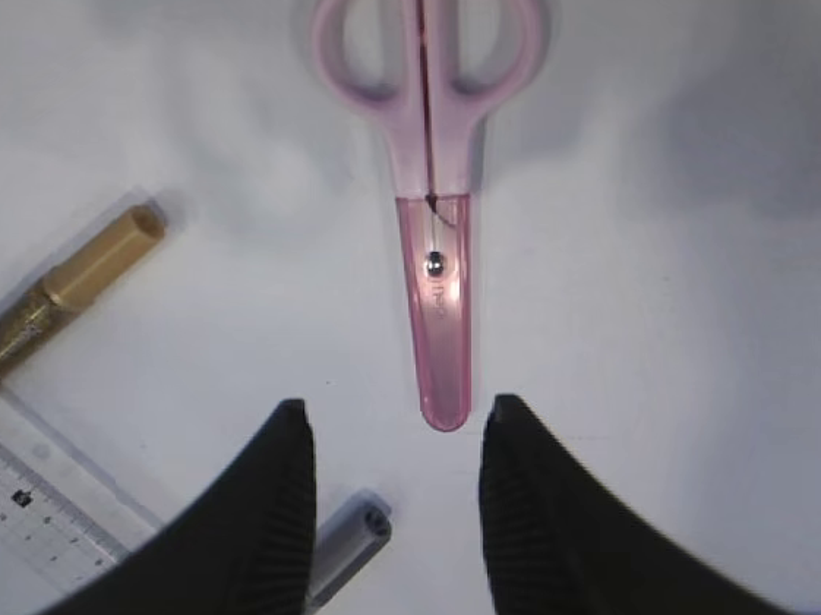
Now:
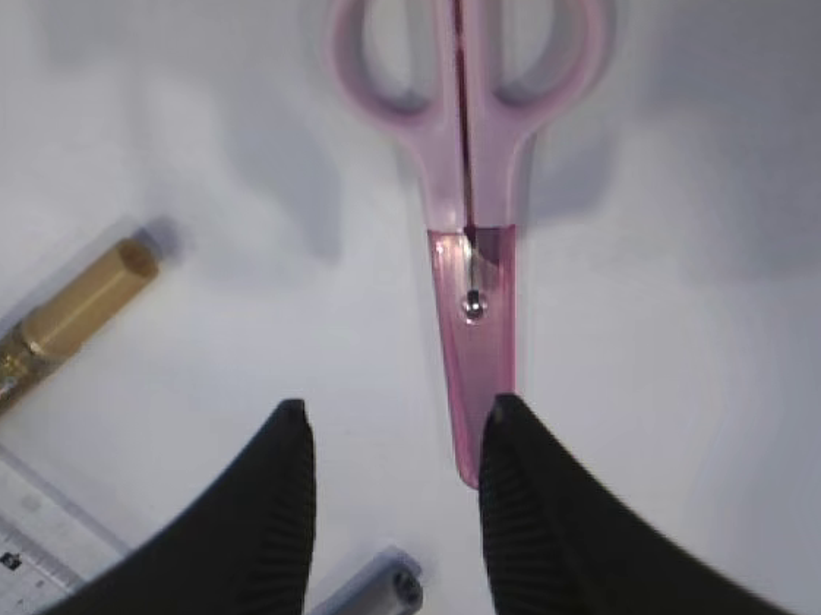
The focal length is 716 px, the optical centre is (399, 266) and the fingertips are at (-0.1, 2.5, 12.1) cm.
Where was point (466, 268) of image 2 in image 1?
[429, 231]
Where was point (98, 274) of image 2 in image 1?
[113, 233]
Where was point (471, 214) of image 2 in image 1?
[433, 184]
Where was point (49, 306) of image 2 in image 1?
[68, 262]
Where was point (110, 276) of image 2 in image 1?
[124, 235]
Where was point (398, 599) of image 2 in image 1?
[370, 532]
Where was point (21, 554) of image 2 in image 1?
[32, 491]
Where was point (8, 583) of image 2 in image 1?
[18, 520]
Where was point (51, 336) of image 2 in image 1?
[70, 288]
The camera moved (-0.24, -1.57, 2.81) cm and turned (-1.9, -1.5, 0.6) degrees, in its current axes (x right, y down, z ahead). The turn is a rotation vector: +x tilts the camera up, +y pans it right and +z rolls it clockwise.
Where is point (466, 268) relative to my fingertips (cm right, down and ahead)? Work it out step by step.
Match in image 1: (429, 231)
Lens distortion: small
Without the rotation = (429, 231) rotated by (1.9, 1.5, -0.6) degrees = (447, 207)
Parallax in y = 207 - 268 = -61 px
Pixels from centre = 207 - 266 = -59 px
Depth = (focal length * move down - pixels from centre * move ahead) / parallax = (716 * (-1.57) - (-59) * 2.81) / (-61) = (-1124.12 - (-165.79)) / (-61) = -958.33 / (-61) = 15.7 cm
Right of the camera = (x - centre x) * depth / focal length = (466 - 399) * 15.7 / 716 = 1.5 cm
Down from the camera = (y - centre y) * depth / focal length = (268 - 266) * 15.7 / 716 = 0.0 cm
Offset = (right, down, depth) - fingertips = (1.5, 0.0, 15.7) - (-0.1, 2.5, 12.1) = (1.6, -2.5, 3.6) cm
Between the fingers? no
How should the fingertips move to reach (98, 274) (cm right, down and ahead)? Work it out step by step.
Match in image 1: (113, 233)
Lens distortion: small
Without the rotation = (113, 233) rotated by (1.9, 1.5, -0.6) degrees = (134, 212)
Parallax in y = 212 - 274 = -62 px
Pixels from centre = 212 - 266 = -54 px
Depth = (focal length * move down - pixels from centre * move ahead) / parallax = (716 * (-1.57) - (-54) * 2.81) / (-62) = (-1124.12 - (-151.74)) / (-62) = -972.38 / (-62) = 15.7 cm
Right of the camera = (x - centre x) * depth / focal length = (98 - 399) * 15.7 / 716 = -6.6 cm
Down from the camera = (y - centre y) * depth / focal length = (274 - 266) * 15.7 / 716 = 0.2 cm
Offset = (right, down, depth) - fingertips = (-6.6, 0.2, 15.7) - (-0.1, 2.5, 12.1) = (-6.5, -2.3, 3.6) cm
Between the fingers? no
